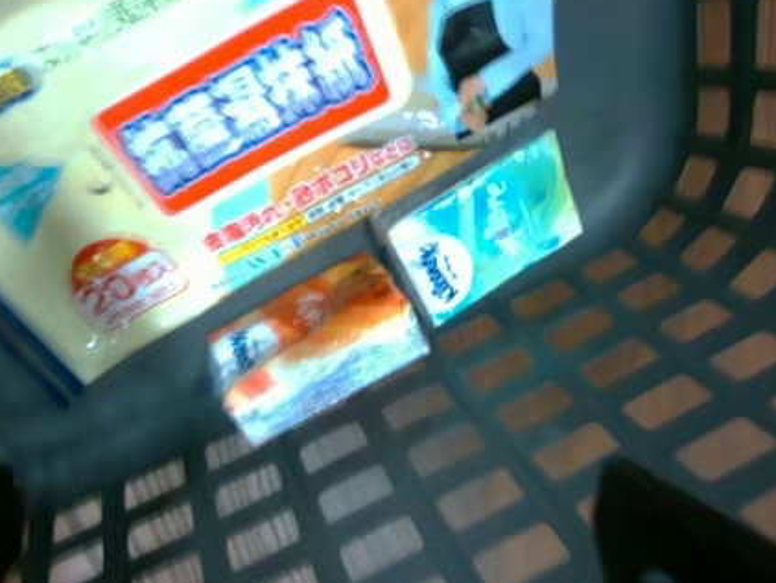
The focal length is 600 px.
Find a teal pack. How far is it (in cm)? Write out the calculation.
Pixel: (502, 220)
Edges: (410, 278), (566, 183)
Span in the image = √((566 - 410)² + (278 - 183)²) = 183 px
Physical span ≈ 7.1 cm
Distance = focal length · physical span / span in the image = 600 · 7.1 / 183 = 23.3 cm
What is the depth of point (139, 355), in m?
0.24
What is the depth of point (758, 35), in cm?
21.4
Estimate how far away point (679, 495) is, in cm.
7.7
